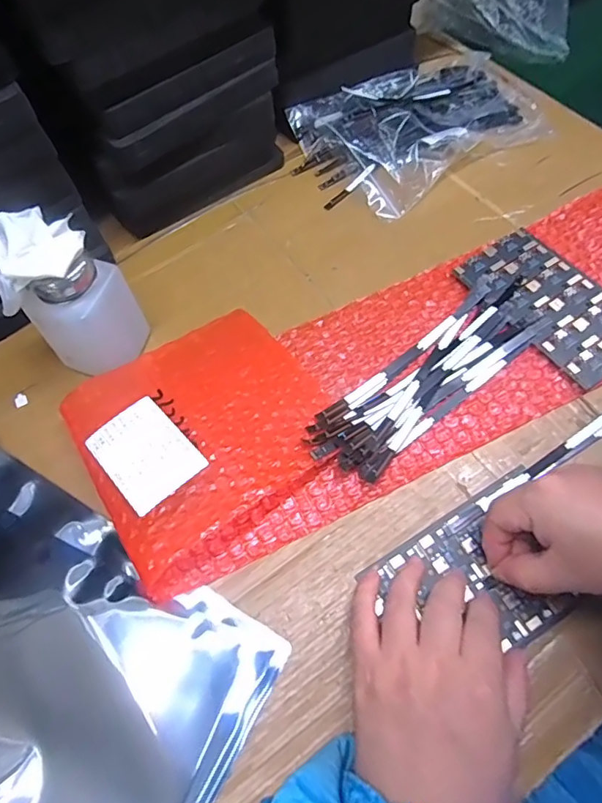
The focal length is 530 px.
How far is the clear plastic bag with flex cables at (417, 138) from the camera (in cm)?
49.6
